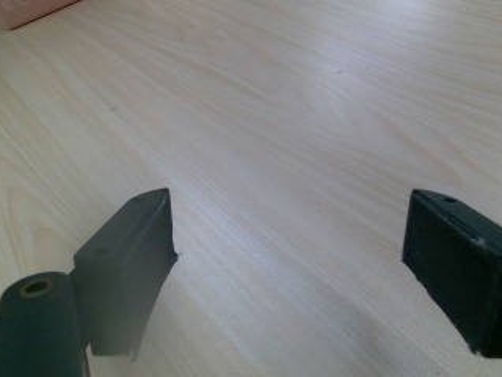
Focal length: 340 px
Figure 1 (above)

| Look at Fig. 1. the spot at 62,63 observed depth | 0.293 m |
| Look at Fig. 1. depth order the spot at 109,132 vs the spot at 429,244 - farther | the spot at 109,132 |
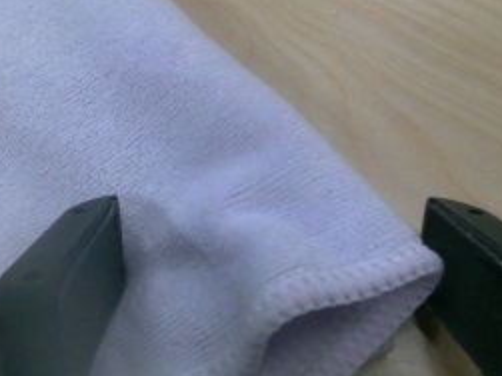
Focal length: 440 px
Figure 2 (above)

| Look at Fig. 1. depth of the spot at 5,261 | 0.173 m |
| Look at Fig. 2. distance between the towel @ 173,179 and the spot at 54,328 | 0.051 m |
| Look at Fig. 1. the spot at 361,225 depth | 0.160 m |
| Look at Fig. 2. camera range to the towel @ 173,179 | 0.107 m |
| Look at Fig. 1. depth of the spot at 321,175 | 0.182 m |
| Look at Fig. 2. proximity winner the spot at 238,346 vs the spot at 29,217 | the spot at 238,346 |
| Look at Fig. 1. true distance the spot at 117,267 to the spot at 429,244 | 0.074 m |
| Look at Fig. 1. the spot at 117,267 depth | 0.066 m |
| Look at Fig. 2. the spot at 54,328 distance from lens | 0.063 m |
